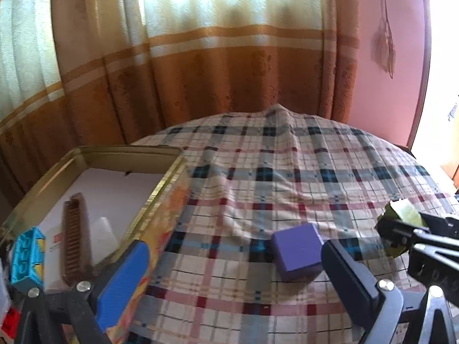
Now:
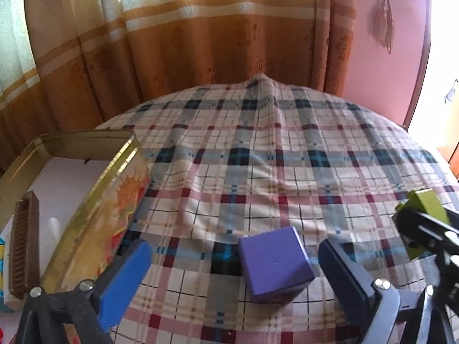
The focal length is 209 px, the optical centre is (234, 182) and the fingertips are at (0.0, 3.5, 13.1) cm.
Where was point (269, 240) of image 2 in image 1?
[294, 233]
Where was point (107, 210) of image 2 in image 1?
[162, 211]
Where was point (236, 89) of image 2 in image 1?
[256, 118]
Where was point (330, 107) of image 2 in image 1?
[337, 133]
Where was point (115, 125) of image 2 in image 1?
[150, 143]
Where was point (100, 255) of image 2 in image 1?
[154, 249]
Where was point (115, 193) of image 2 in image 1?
[169, 198]
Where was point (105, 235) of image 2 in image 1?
[159, 232]
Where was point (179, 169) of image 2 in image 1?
[215, 183]
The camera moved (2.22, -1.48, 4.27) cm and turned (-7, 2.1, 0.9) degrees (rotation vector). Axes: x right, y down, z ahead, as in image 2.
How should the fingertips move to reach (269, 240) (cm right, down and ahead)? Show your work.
Same point in image 1: (294, 233)
Lens distortion: small
Corrected for the turn = (294, 233) rotated by (7, -2.1, -0.9) degrees = (285, 205)
Disparity in y = 205 - 240 = -35 px
Pixels from centre = 205 - 182 = 23 px
Depth = (focal length × move down - pixels from centre × move ahead) / disparity = (209 × (-1.48) - 23 × 4.27) / (-35) = (-309.32 - 98.21) / (-35) = -407.53 / (-35) = 11.6 cm
Right of the camera = (x - centre x) × depth / focal length = (269 - 234) × 11.6 / 209 = 1.9 cm
Down from the camera = (y - centre y) × depth / focal length = (240 - 182) × 11.6 / 209 = 3.2 cm
Offset = (right, down, depth) - fingertips = (1.9, 3.2, 11.6) - (0.0, 3.5, 13.1) = (1.9, -0.3, -1.5) cm
Between the fingers? maybe
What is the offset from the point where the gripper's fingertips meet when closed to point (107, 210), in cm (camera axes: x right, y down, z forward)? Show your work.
Same point in image 1: (162, 211)
Lens distortion: too large to triangulate
Depth ≈ 12.5 cm
Right of the camera ≈ -8.8 cm
Down from the camera ≈ 1.9 cm
Offset = (right, down, depth) - fingertips = (-8.8, 1.9, 12.5) - (0.0, 3.5, 13.1) = (-8.8, -1.6, -0.6) cm
Between the fingers? no
